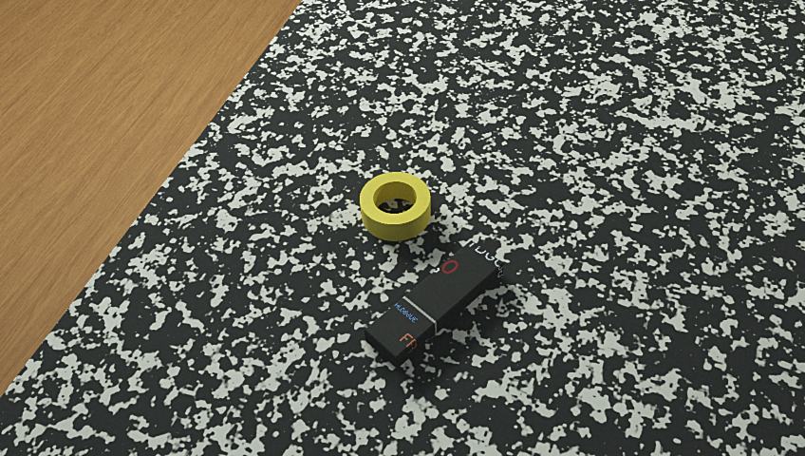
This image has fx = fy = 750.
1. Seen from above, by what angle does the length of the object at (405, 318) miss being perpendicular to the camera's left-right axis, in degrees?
48 degrees
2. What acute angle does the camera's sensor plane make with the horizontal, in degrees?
40 degrees
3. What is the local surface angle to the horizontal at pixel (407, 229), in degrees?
90 degrees
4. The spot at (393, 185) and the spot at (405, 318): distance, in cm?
11.9 centimetres
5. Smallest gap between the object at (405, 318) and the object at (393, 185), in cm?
3.9 centimetres
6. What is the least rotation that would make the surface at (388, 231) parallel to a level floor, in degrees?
90 degrees
